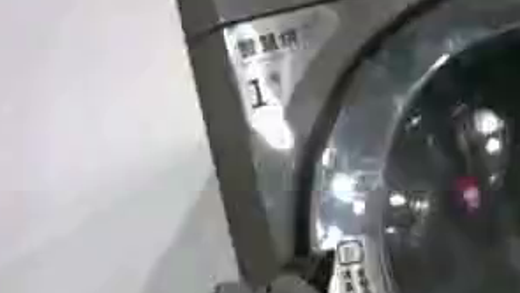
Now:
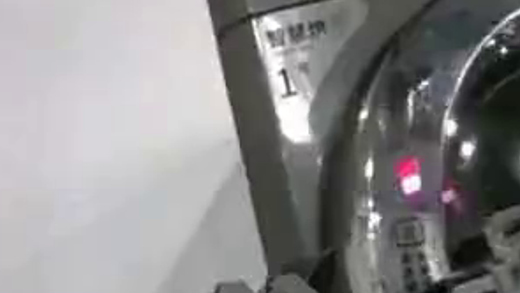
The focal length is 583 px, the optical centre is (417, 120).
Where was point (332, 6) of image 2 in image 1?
[303, 16]
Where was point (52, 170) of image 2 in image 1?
[29, 178]
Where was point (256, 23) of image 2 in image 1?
[227, 33]
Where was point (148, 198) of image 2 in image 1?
[128, 205]
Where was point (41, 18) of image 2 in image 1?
[17, 25]
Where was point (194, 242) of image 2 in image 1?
[175, 248]
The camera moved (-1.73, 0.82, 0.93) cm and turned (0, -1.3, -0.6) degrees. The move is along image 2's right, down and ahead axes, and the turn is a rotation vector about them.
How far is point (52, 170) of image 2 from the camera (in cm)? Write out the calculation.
Match in image 1: (29, 178)
Lens distortion: small
Corrected for the turn = (29, 178) rotated by (0, 1.3, 0.6) degrees = (47, 173)
Shift in x = 47 - 52 = -5 px, too small to triangulate
Depth by eye ≈ 121.2 cm
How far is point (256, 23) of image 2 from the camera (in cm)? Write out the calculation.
Match in image 1: (227, 33)
Lens distortion: small
Corrected for the turn = (227, 33) rotated by (0, 1.3, 0.6) degrees = (242, 32)
Shift in x = 242 - 256 = -14 px
Pixels from centre = 242 - 417 = -175 px
Depth = (focal length · move right - pixels from centre · move ahead) / shift = (583 · (-1.73) - (-175) · 0.93) / (-14) = (-1008.59 - (-162.75)) / (-14) = -845.84 / (-14) = 60.4 cm
